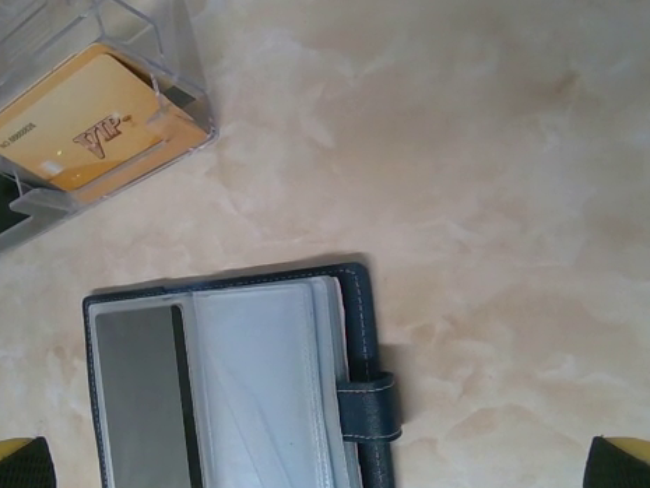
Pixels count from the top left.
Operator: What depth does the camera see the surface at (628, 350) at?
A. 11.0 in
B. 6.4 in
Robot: B.
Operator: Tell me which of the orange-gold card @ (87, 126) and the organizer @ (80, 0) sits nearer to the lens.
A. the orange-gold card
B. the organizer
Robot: A.
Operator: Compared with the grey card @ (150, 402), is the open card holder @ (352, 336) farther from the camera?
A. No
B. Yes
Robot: A.
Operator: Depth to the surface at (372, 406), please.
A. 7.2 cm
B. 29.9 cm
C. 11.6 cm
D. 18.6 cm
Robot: D.
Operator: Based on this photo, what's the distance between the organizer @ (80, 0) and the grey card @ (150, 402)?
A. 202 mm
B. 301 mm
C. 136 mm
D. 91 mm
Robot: A.
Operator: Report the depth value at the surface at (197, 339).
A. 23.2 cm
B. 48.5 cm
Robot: A.
